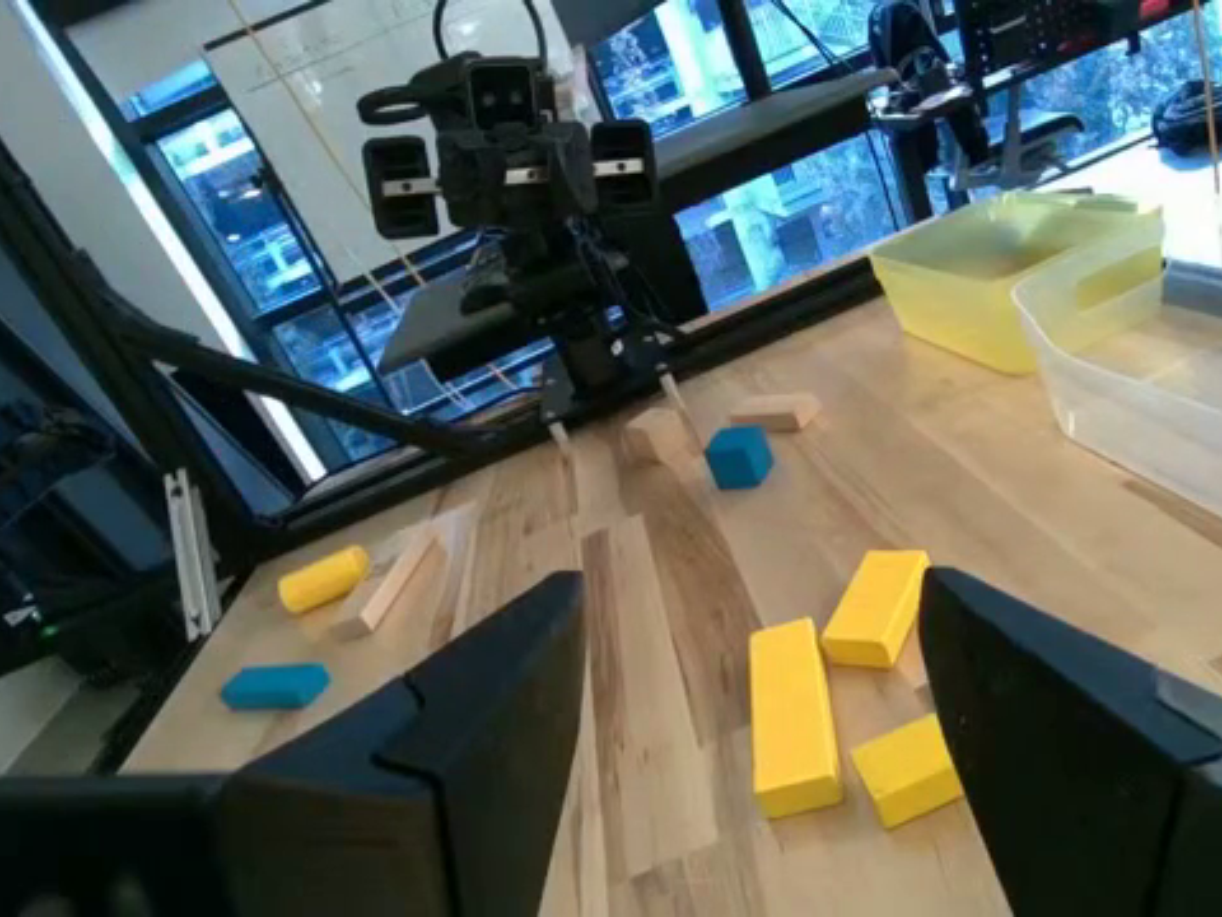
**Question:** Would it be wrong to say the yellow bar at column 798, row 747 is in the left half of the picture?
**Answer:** Yes

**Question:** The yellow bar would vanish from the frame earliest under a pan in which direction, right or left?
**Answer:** Left

